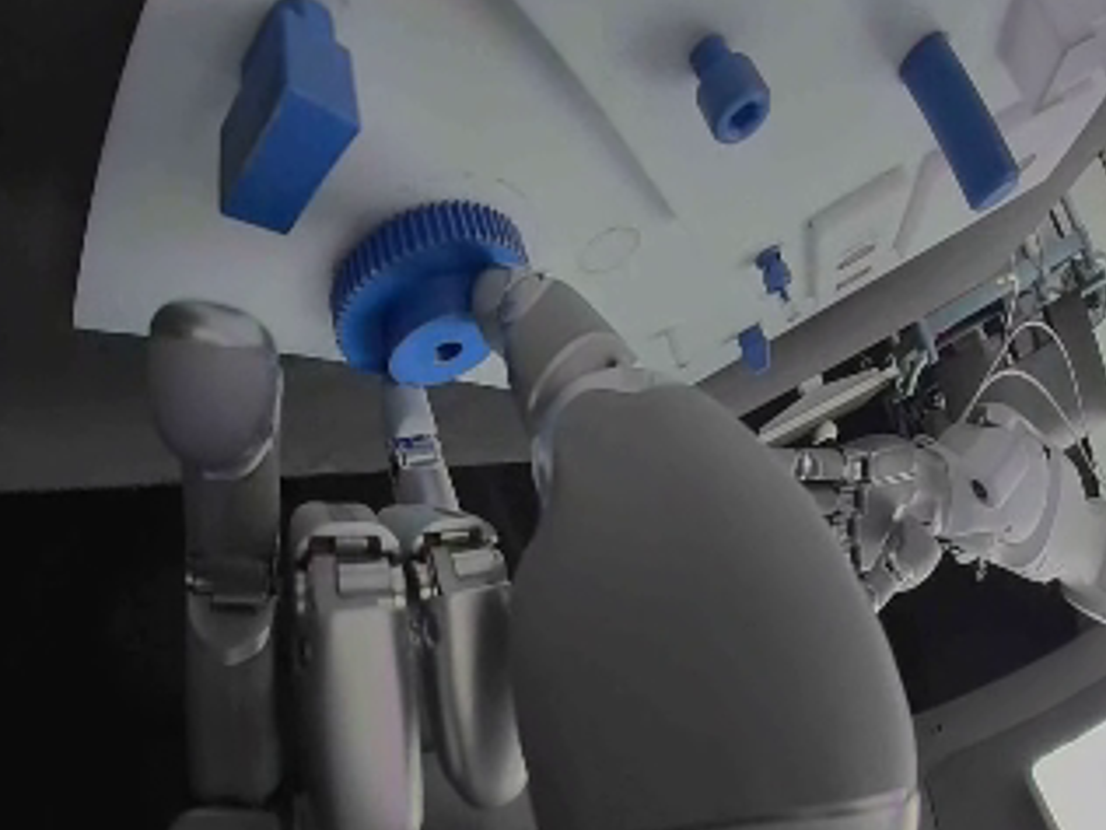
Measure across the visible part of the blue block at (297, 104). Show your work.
True size ≈ 2.9 cm
Opposite edges: (261, 225), (327, 7)
Apparent size = √((327 - 261)² + (225 - 7)²) = 228 px
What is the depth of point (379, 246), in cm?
10.5
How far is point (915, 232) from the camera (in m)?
0.218
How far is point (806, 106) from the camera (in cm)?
9.7
